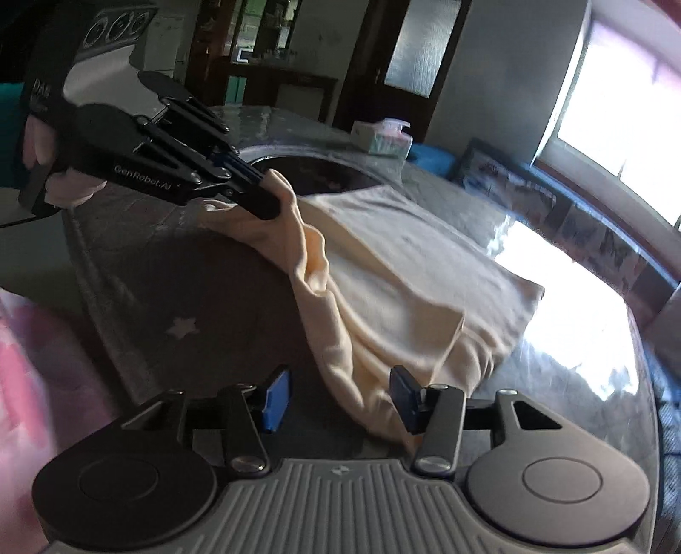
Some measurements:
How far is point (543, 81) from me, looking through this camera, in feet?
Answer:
around 4.5 ft
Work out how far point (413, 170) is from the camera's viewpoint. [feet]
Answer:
around 2.2 ft
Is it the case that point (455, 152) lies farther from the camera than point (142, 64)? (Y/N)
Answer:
N
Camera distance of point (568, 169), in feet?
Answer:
around 6.3 ft
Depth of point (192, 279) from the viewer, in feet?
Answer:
around 0.7 ft
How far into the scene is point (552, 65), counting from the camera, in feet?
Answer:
around 4.2 ft
